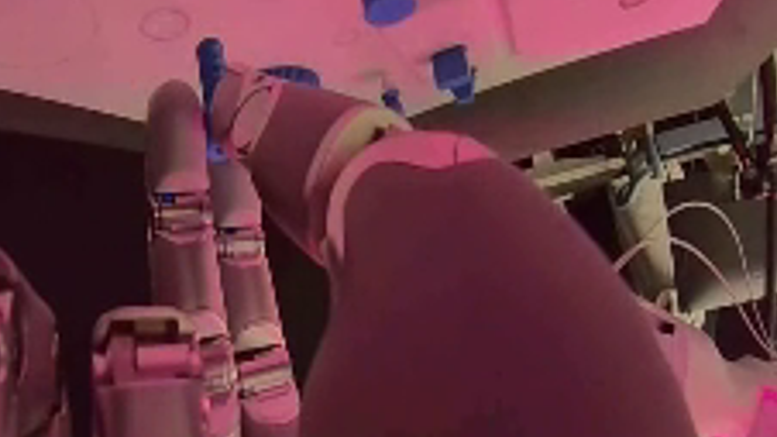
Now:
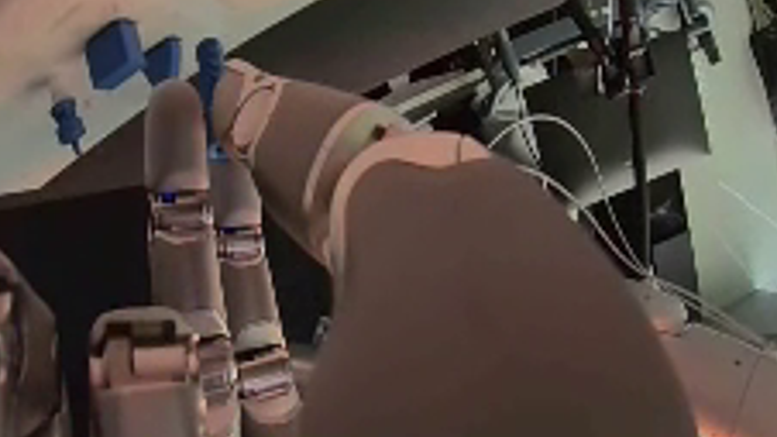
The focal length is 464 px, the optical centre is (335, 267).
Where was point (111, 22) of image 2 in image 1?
[456, 42]
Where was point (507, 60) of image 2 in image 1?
[650, 152]
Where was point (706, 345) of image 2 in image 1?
out of view
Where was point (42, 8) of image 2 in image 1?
[431, 18]
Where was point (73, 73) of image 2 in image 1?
[407, 70]
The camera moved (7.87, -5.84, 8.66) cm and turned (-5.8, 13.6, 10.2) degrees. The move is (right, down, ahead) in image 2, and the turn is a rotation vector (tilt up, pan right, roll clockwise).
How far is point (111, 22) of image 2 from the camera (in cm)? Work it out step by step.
Same point in image 1: (456, 42)
Lens distortion: too large to triangulate
Depth by eye ≈ 16.5 cm
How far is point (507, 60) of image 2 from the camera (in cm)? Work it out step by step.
Same point in image 1: (650, 152)
Lens distortion: too large to triangulate
Depth by eye ≈ 120.1 cm
